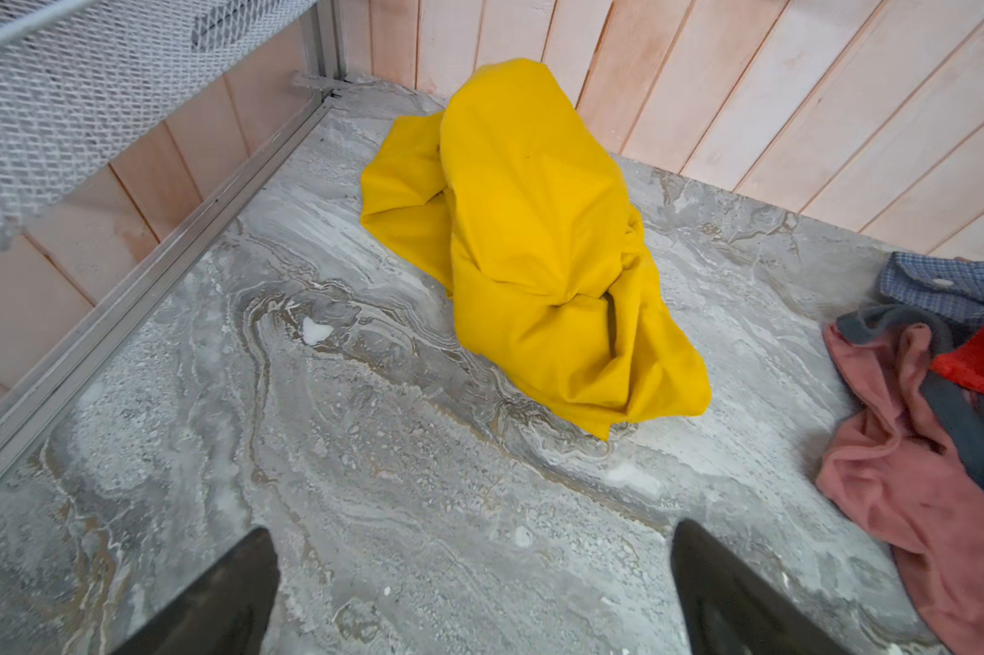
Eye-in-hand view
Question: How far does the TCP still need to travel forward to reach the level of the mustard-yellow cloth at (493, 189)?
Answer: 0.210 m

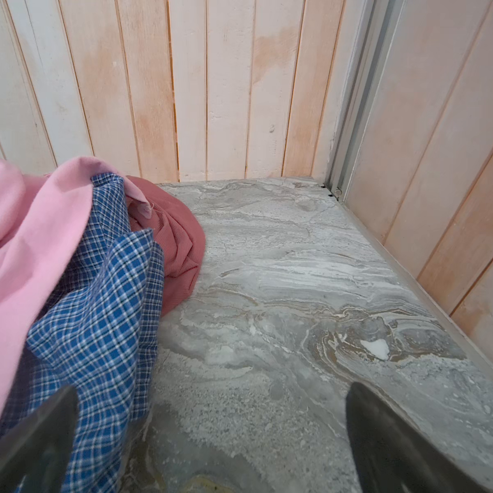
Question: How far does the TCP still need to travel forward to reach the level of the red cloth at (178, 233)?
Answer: 0.215 m

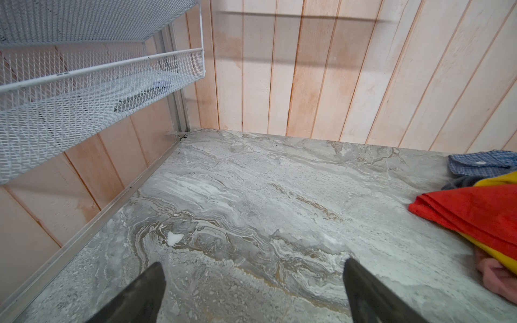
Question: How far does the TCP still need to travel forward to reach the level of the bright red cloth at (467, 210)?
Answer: 0.114 m

